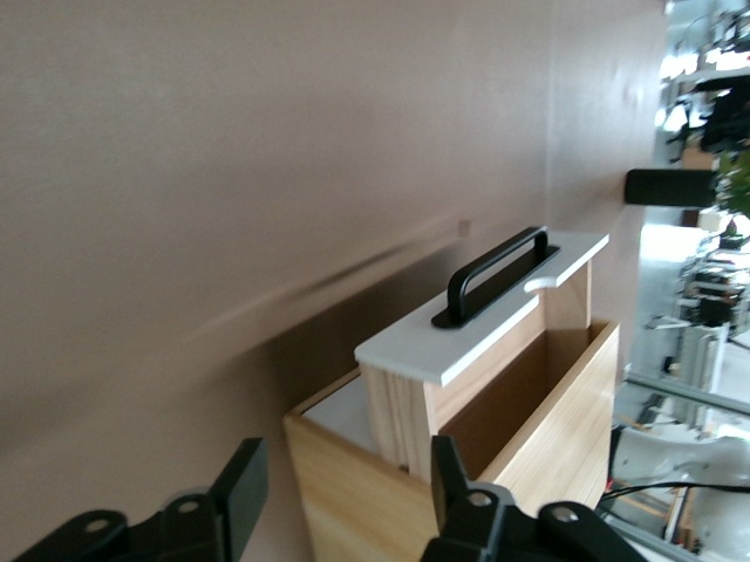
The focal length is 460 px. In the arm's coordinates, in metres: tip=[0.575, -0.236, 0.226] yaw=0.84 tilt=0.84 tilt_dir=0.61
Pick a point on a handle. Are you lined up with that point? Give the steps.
Handle: pixel (464, 305)
Spot straight below the gripper: (118, 320)
Error right in the picture ~ 0.194 m
Error up in the picture ~ -0.004 m
Picture right, in the arm's axes = (cos(yaw), sin(yaw)) = (cos(0.84), sin(0.84)) = (0.667, 0.745)
Picture up, in the arm's axes = (-sin(yaw), cos(yaw)) = (-0.745, 0.667)
Move = error right * picture right + error up * picture up = 0.194 * (0.667, 0.745) + (-0.004) * (-0.745, 0.667) = (0.132, 0.142) m
New position = tip + move = (0.575, -0.236) + (0.132, 0.142) = (0.707, -0.094) m
Distance to move = sqrt(0.132**2 + 0.142**2) = 0.194 m
Lined up (within 0.02 m)? 0.194 >= 0.02, so no
